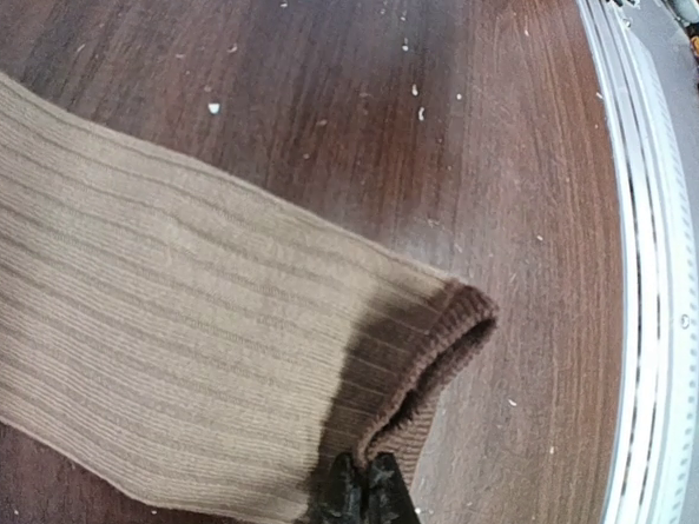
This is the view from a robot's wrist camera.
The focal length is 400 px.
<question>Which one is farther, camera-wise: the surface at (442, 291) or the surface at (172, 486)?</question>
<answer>The surface at (442, 291) is more distant.</answer>
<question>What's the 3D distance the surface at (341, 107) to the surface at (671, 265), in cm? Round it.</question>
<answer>roughly 24 centimetres</answer>
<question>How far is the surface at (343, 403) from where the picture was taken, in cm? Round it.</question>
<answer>I'd estimate 10 centimetres.</answer>
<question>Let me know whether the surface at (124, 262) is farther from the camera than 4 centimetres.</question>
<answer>Yes</answer>
